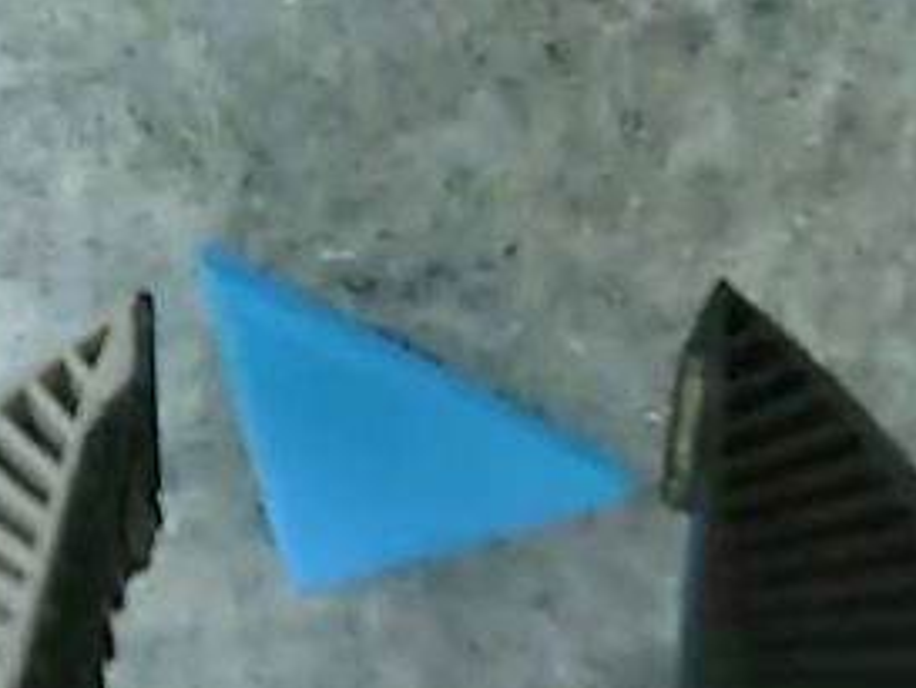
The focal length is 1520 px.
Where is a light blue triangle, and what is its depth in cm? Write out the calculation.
Pixel: (390, 464)
Opposite edges: (305, 588), (426, 359)
Size in the image = √((426 − 305)² + (588 − 359)²) = 259 px
Physical size ≈ 2.3 cm
Distance = focal length × physical size ÷ size in the image = 1520 × 2.3 ÷ 259 = 13.5 cm
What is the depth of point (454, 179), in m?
0.145
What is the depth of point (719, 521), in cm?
9.8
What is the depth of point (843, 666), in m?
0.085
